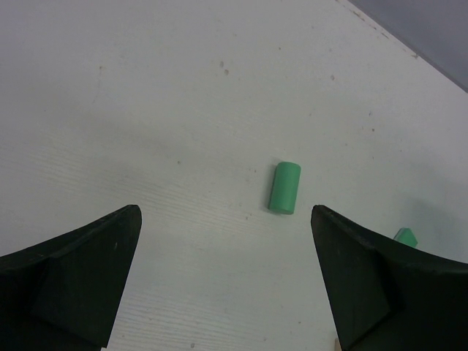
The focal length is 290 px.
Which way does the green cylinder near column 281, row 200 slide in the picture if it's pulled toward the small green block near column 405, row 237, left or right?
right

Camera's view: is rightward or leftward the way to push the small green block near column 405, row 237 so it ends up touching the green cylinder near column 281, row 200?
leftward

